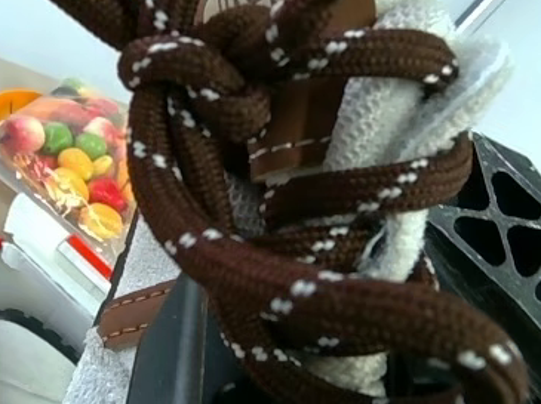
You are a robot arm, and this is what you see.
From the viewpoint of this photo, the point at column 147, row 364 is 6.6 cm away.
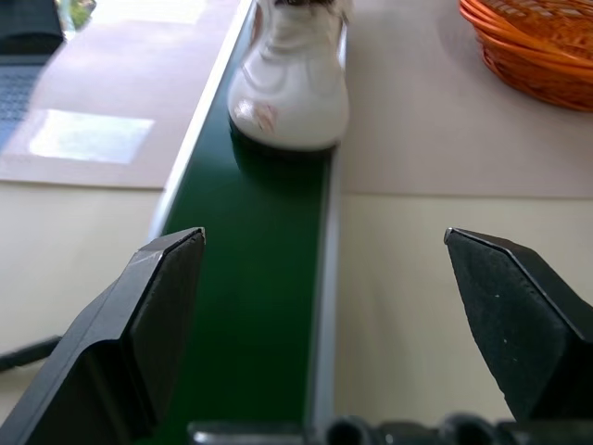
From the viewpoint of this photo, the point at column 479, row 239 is 8.8 cm away.
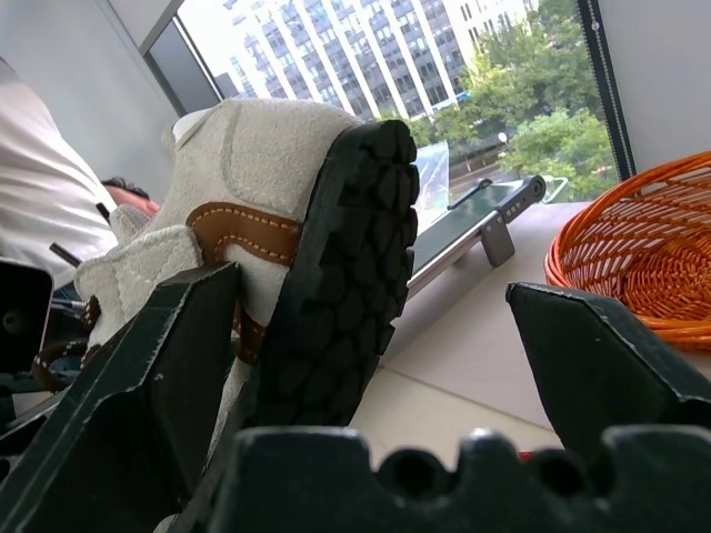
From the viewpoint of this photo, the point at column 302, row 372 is 9.7 cm away.
